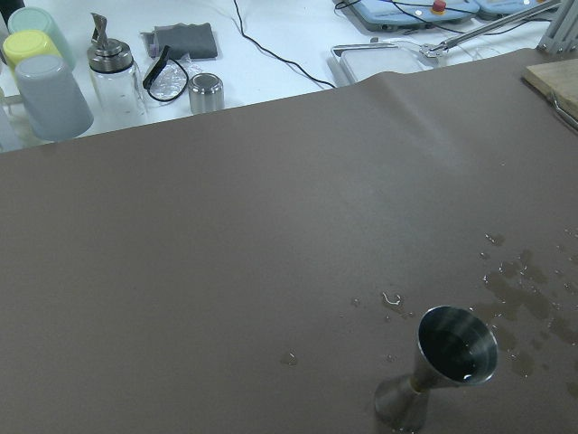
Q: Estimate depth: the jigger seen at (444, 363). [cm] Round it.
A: about 26 centimeters
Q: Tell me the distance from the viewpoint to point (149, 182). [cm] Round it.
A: about 46 centimeters
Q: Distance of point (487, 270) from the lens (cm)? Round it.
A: about 41 centimeters
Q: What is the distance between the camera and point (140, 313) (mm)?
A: about 360 millimeters
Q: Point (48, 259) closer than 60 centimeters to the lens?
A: yes
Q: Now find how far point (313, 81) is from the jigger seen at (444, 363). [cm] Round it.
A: about 63 centimeters
